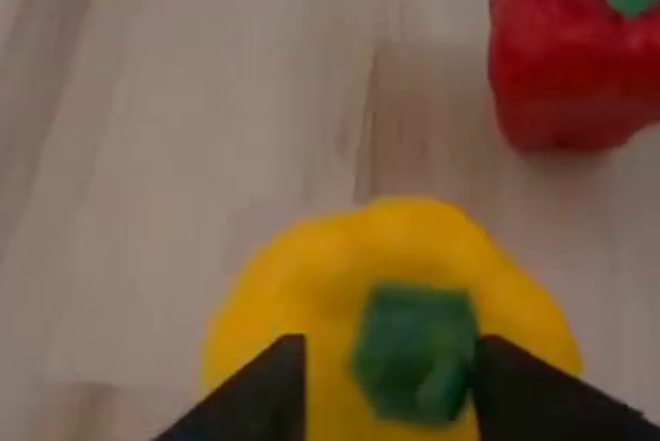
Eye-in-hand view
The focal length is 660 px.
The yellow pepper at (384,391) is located 0.5 cm from the end effector's fingertips.
